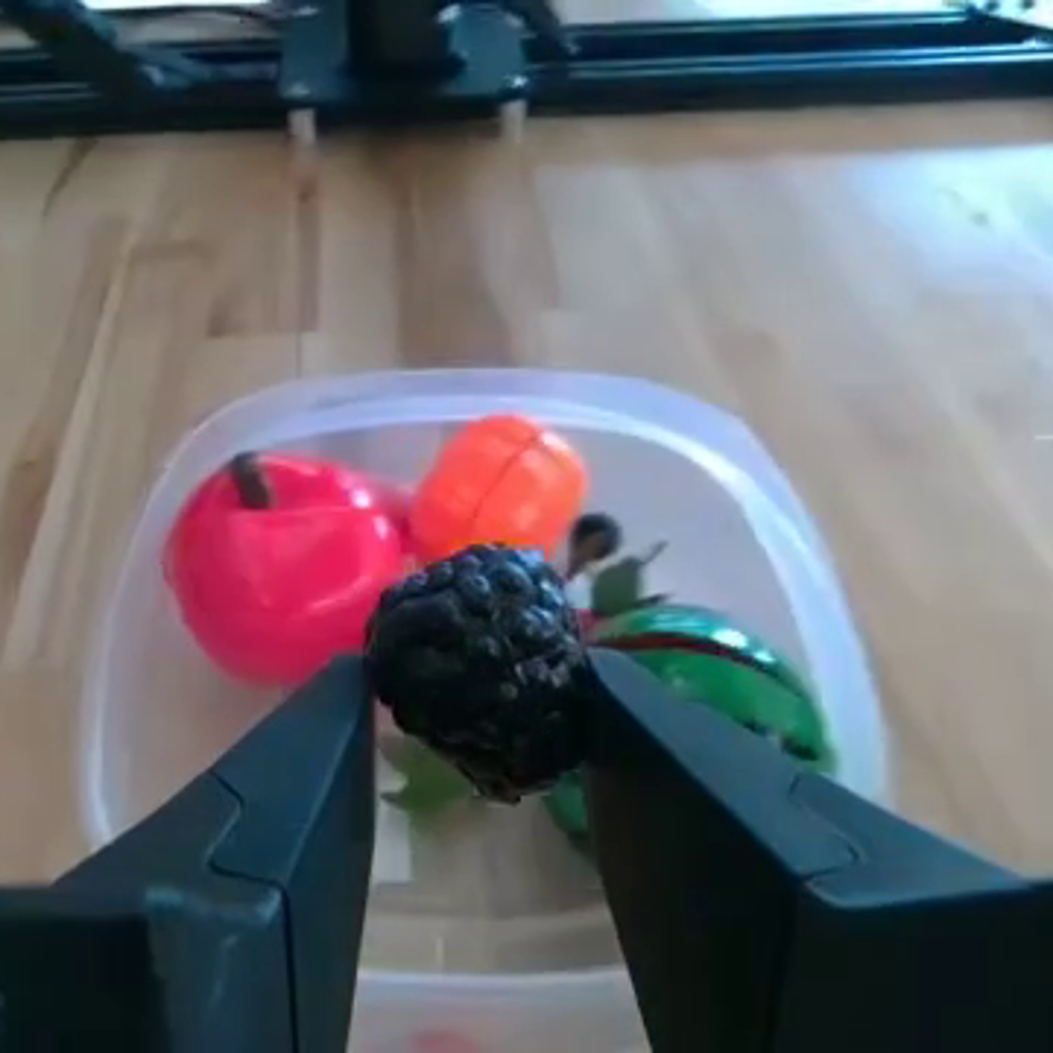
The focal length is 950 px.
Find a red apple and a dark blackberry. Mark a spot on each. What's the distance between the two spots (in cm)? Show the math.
Red apple: at (285, 545), depth ≈ 21.5 cm
Dark blackberry: at (475, 639), depth ≈ 10.2 cm
Offset in the image plane ≈ 3.4 cm
Depth offset = 21.5 - 10.2 = 11.3 cm
Total distance = sqrt(offset in the image plane^2 + depth offset^2) = sqrt(3.4^2 + 11.3^2) = 11.8 cm
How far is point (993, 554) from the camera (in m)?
0.289
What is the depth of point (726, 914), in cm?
6.8
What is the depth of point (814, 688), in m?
0.211
